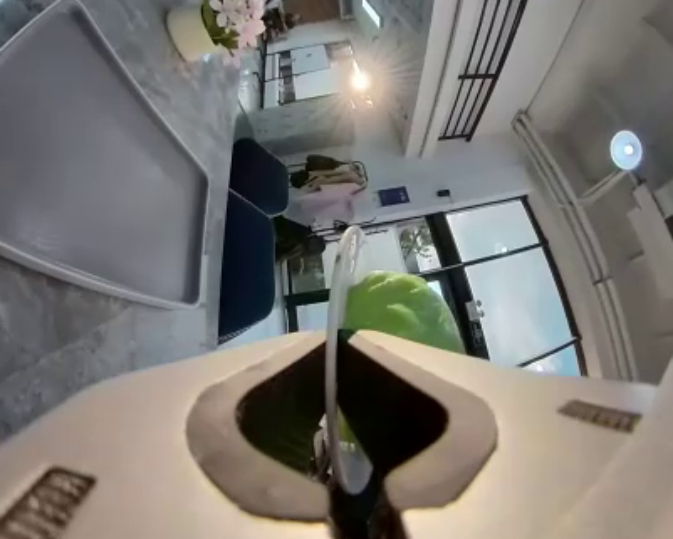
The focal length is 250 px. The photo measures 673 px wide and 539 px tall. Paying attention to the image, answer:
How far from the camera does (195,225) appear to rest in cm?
38.4

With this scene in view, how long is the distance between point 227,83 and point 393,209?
342.6cm

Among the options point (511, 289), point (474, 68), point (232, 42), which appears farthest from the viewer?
point (511, 289)

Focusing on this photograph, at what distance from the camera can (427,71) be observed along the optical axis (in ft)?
7.716

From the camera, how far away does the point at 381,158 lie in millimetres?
3905

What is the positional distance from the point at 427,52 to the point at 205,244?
124.37 inches

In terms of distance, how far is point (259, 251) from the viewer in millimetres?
635

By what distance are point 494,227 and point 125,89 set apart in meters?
4.508

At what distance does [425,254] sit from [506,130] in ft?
9.652

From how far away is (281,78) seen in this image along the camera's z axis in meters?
4.308

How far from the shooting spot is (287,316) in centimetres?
362.4

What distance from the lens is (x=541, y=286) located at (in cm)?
346.3

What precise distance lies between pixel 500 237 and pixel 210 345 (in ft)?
14.322

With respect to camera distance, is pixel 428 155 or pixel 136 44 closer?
pixel 136 44

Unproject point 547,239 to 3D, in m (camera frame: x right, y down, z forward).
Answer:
(3.489, -0.331, 3.518)

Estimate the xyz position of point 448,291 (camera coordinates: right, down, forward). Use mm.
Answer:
(1641, 361, 3636)

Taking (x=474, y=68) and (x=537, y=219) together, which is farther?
(x=537, y=219)

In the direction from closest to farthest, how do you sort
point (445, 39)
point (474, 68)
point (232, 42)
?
point (232, 42) → point (445, 39) → point (474, 68)

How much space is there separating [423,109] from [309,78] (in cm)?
284.5

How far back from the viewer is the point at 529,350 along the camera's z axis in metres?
3.338

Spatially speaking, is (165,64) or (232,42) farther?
(232,42)

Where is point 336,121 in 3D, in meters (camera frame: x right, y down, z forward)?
(0.006, -2.454, 3.762)

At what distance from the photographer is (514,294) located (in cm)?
350.4
